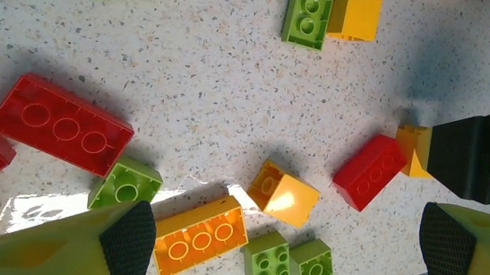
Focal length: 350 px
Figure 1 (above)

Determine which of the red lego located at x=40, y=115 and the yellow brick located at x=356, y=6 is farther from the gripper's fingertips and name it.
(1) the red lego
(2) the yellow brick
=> (2) the yellow brick
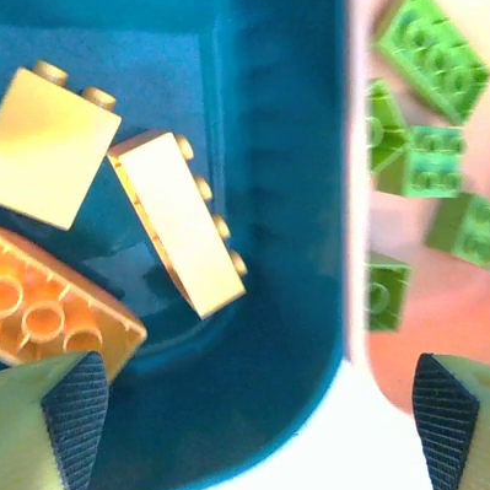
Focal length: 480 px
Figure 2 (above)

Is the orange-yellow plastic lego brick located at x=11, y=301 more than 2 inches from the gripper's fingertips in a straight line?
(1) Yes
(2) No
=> (1) Yes
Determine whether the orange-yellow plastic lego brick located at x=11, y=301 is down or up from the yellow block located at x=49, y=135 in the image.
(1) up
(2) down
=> (2) down
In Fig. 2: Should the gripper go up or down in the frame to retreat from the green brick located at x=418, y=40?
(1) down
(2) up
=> (1) down
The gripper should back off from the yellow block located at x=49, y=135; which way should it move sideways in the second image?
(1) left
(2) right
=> (2) right
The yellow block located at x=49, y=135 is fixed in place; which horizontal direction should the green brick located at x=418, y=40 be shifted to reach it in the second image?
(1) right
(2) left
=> (2) left
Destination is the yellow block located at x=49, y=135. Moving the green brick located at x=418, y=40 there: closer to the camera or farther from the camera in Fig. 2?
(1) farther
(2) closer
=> (2) closer
